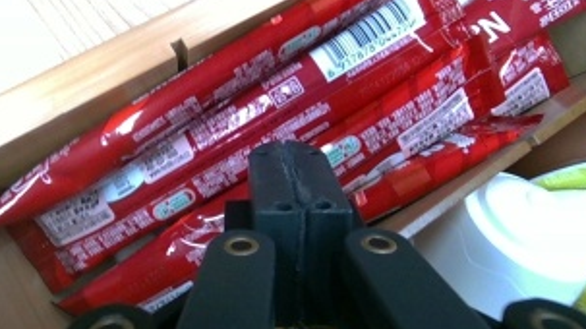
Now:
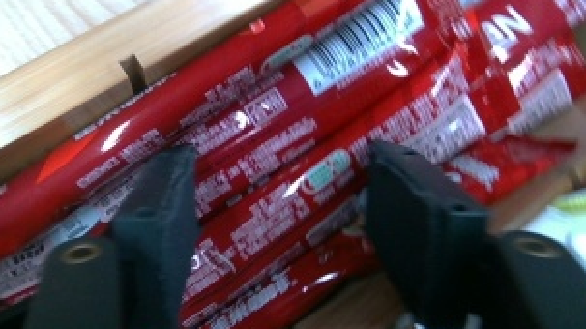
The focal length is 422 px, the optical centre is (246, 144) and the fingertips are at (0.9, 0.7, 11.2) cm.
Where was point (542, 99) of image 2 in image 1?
[522, 92]
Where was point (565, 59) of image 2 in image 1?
[543, 58]
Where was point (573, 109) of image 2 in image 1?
[549, 100]
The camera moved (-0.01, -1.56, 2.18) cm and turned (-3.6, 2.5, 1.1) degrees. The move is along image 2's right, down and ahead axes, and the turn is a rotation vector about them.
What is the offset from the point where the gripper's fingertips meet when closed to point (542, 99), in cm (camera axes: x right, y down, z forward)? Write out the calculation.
In image 1: (522, 92)
Lens distortion: small
With the camera's turn undone = (522, 92) rotated by (3.6, -2.5, -1.1) degrees = (498, 62)
Disparity in x = 498 - 542 = -44 px
Pixels from centre = 498 - 246 = 252 px
Depth = (focal length * move right - pixels from centre * move ahead) / disparity = (422 * (-0.01) - 252 * 2.18) / (-44) = (-4.22 - 549.36) / (-44) = -553.58 / (-44) = 12.6 cm
Right of the camera = (x - centre x) * depth / focal length = (542 - 246) * 12.6 / 422 = 8.8 cm
Down from the camera = (y - centre y) * depth / focal length = (99 - 144) * 12.6 / 422 = -1.3 cm
From the fingertips = (right, down, depth) - fingertips = (8.8, -1.3, 12.6) - (0.9, 0.7, 11.2) = (7.9, -2.0, 1.4) cm
Between the fingers? no
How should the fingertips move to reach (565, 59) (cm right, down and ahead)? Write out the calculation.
In image 1: (543, 58)
Lens distortion: small
With the camera's turn undone = (543, 58) rotated by (3.6, -2.5, -1.1) degrees = (519, 27)
Disparity in x = 519 - 565 = -46 px
Pixels from centre = 519 - 246 = 273 px
Depth = (focal length * move right - pixels from centre * move ahead) / disparity = (422 * (-0.01) - 273 * 2.18) / (-46) = (-4.22 - 595.14) / (-46) = -599.36 / (-46) = 13.0 cm
Right of the camera = (x - centre x) * depth / focal length = (565 - 246) * 13.0 / 422 = 9.8 cm
Down from the camera = (y - centre y) * depth / focal length = (59 - 144) * 13.0 / 422 = -2.6 cm
From the fingertips = (right, down, depth) - fingertips = (9.8, -2.6, 13.0) - (0.9, 0.7, 11.2) = (8.9, -3.3, 1.8) cm
Between the fingers? no
